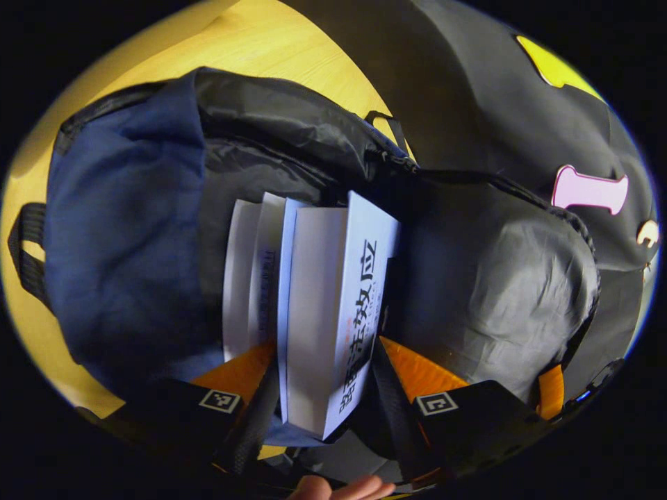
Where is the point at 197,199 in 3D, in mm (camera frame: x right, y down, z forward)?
(-80, -34, 109)

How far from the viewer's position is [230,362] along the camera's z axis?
91mm

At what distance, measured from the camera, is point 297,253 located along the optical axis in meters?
0.09

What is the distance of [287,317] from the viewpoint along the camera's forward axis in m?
0.09

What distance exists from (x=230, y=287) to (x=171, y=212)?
0.207 ft

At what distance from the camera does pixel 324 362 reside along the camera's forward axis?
3.40 inches

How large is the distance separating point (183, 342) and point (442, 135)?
0.53m

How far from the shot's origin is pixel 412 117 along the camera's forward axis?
347mm

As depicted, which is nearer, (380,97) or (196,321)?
(196,321)

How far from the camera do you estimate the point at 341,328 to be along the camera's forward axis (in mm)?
86

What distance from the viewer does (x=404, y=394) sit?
0.230 feet

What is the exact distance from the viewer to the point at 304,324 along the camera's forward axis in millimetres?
90

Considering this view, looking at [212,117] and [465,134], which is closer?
[212,117]

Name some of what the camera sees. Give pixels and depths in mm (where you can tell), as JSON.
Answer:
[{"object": "white book", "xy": [335, 312], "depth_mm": 83}, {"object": "schoolbag", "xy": [119, 250]}, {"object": "black strap", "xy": [24, 259]}, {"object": "pale wooden table", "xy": [265, 48]}]

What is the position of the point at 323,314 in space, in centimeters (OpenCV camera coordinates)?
(-0.4, 2.9, 8.6)

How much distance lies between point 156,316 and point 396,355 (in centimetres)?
14.4

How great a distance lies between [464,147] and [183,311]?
21.00 inches
